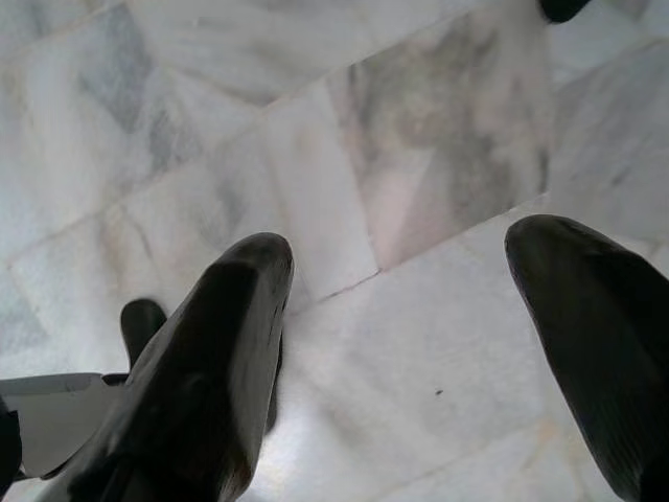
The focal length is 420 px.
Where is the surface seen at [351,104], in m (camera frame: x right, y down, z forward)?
(0.026, -0.215, 0.641)

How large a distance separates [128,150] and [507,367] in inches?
26.28

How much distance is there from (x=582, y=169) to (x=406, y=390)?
44.2cm

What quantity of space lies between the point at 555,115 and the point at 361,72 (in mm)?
309

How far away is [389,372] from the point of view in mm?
652

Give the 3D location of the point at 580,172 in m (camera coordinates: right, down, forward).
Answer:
(0.386, -0.116, 0.663)

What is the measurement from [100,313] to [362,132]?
48.0cm

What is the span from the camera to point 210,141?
0.634 meters

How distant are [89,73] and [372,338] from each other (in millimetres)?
576

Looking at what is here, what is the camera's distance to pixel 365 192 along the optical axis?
647mm

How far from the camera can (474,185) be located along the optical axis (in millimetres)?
656

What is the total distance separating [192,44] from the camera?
0.624 m

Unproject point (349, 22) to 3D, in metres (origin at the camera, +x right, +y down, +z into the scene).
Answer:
(0.022, -0.328, 0.621)

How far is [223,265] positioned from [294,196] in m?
0.567

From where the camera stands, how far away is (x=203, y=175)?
2.084ft

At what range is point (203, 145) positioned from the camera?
634 mm

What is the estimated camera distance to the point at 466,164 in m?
0.654

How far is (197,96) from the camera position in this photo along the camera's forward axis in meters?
0.630
